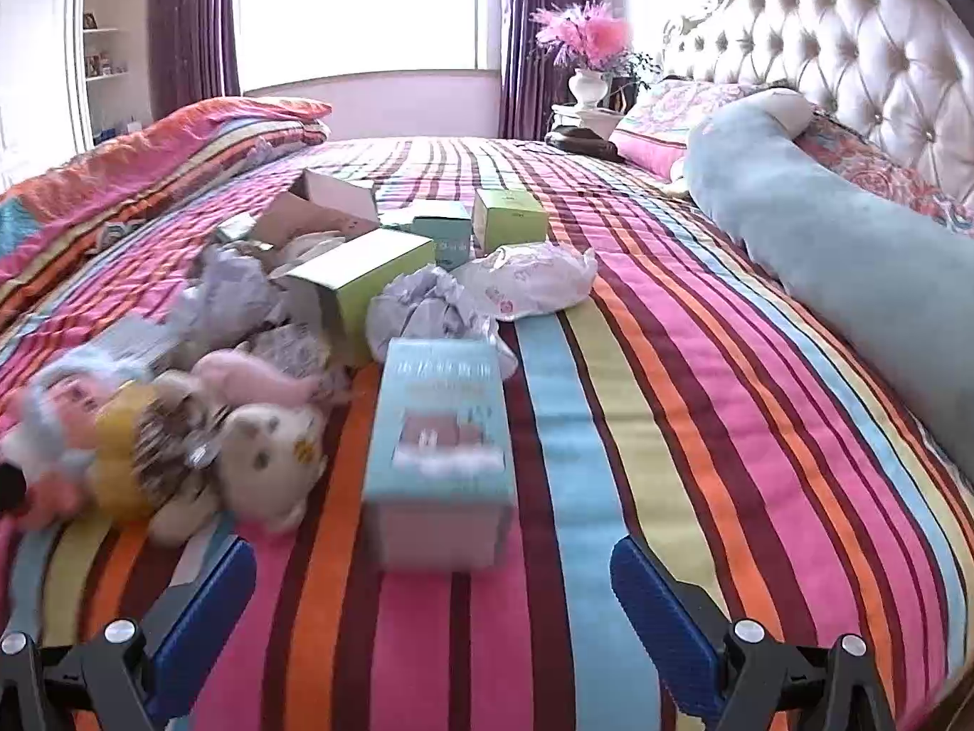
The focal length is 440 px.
The real-world width of the teal box seen at (441,497) is close to 1.8 in.
The 3D distance between the striped cloth seen at (492,722) and the teal box seen at (441,497) comes to 3.0 in.
